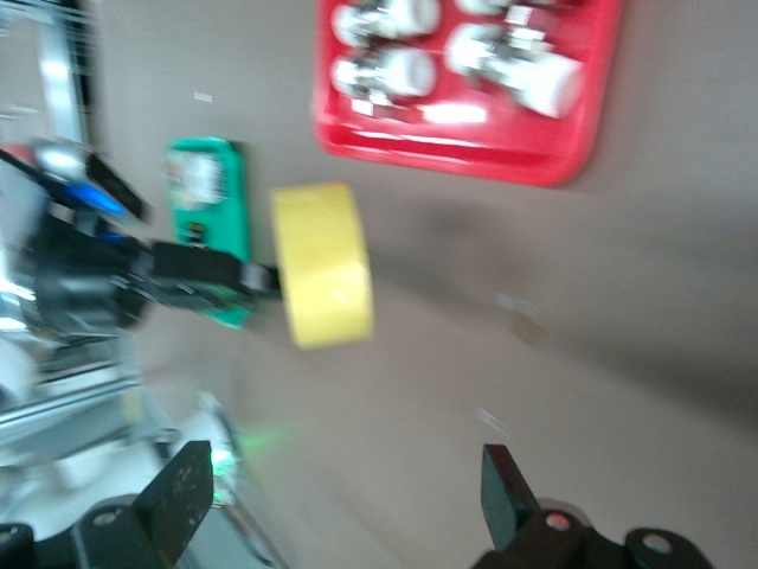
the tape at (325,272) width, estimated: 59 mm.
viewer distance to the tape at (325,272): 305 mm.
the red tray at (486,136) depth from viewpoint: 419 mm.
